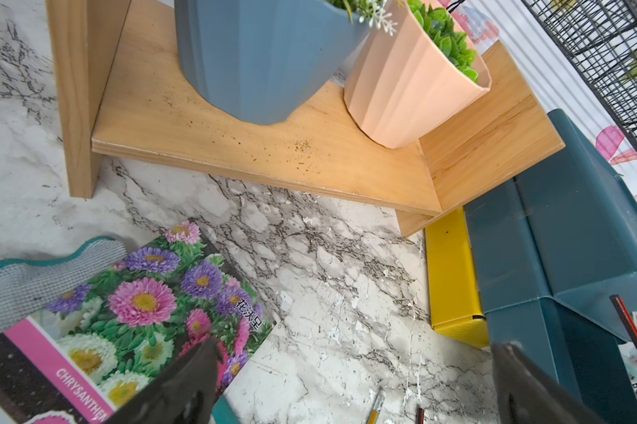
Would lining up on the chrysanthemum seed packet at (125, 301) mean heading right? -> No
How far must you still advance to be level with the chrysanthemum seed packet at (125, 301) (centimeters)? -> The chrysanthemum seed packet at (125, 301): 7.5 centimeters.
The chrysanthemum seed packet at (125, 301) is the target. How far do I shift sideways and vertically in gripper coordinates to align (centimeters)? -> It's 14.7 centimeters left and 5.4 centimeters down in the gripper's frame.
